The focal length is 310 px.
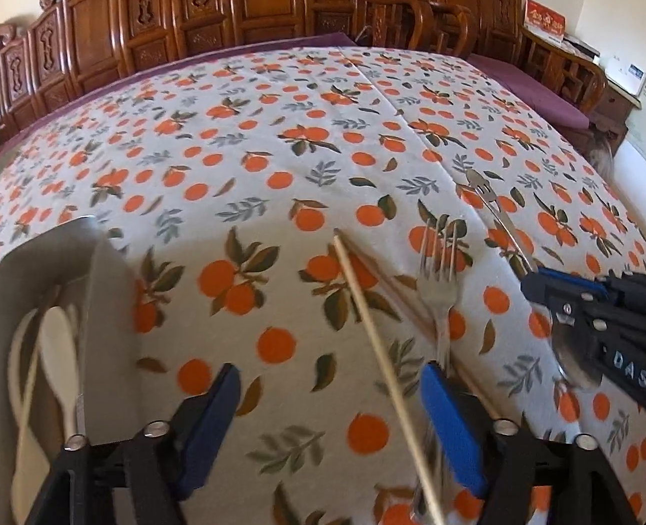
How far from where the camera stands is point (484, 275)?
0.623 feet

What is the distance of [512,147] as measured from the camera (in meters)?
0.30

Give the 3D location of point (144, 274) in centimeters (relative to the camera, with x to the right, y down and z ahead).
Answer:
(-12.3, 0.6, 18.7)

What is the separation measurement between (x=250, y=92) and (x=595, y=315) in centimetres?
42.2

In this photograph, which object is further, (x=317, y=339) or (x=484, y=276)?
(x=484, y=276)

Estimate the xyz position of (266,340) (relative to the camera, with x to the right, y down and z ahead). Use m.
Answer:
(-0.031, 0.042, 0.162)

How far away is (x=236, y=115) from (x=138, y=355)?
274 mm

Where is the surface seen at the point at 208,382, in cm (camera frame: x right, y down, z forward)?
(-6.2, 6.3, 14.7)

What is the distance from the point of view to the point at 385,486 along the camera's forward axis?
0.12 meters

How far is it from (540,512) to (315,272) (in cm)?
20.7

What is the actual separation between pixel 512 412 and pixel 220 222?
0.23 metres

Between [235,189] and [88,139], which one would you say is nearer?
[235,189]

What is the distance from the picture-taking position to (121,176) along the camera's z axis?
25.7 cm

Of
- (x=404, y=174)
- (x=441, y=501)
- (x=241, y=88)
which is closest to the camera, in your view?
(x=441, y=501)

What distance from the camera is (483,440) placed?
0.207 ft

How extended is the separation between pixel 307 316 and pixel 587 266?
0.808 feet

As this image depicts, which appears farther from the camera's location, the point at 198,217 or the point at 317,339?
the point at 198,217

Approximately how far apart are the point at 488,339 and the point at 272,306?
132mm

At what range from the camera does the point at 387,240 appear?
0.671ft

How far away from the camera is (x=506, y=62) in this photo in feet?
3.41

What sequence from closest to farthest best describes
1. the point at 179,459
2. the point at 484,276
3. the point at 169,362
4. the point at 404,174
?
the point at 179,459
the point at 169,362
the point at 484,276
the point at 404,174

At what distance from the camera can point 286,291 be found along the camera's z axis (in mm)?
181

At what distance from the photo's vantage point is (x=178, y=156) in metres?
0.27
